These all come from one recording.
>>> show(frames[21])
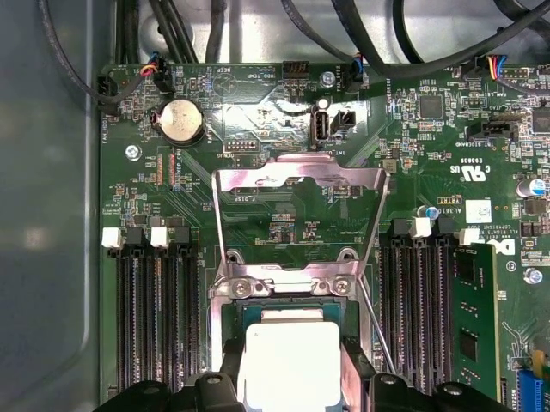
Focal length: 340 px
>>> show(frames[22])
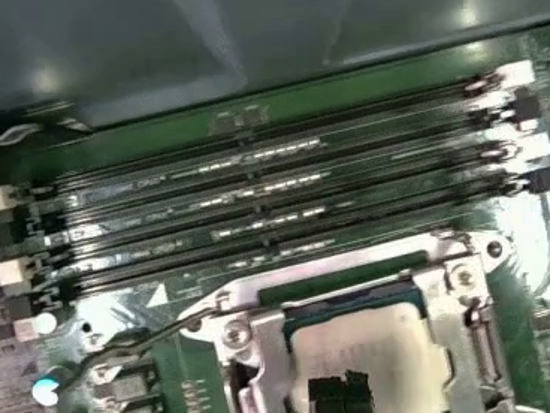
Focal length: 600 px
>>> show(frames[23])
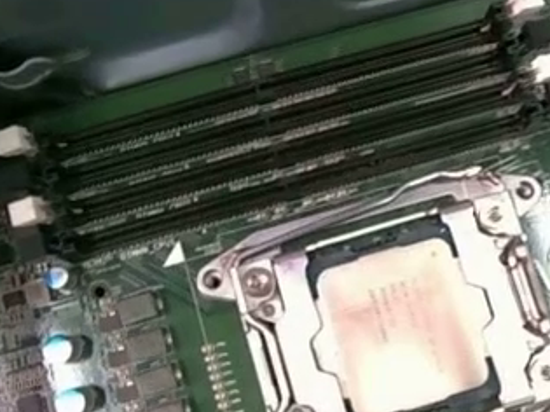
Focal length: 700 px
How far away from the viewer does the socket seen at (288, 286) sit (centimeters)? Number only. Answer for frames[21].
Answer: 15.7
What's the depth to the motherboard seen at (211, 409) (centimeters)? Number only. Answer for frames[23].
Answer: 19.1
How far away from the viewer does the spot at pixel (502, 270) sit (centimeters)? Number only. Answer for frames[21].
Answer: 16.8
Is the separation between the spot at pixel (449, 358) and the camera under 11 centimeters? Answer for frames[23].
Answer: No.
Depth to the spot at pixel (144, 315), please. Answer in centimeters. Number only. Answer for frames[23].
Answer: 19.2
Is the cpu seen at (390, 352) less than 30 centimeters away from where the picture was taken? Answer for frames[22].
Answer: Yes.
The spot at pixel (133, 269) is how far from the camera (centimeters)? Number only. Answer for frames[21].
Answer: 15.7
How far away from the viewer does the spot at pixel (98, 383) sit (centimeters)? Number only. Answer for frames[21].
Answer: 15.9
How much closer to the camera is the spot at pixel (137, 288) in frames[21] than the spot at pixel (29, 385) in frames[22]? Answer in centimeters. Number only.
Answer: 2.8
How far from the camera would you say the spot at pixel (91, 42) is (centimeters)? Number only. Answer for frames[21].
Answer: 15.9
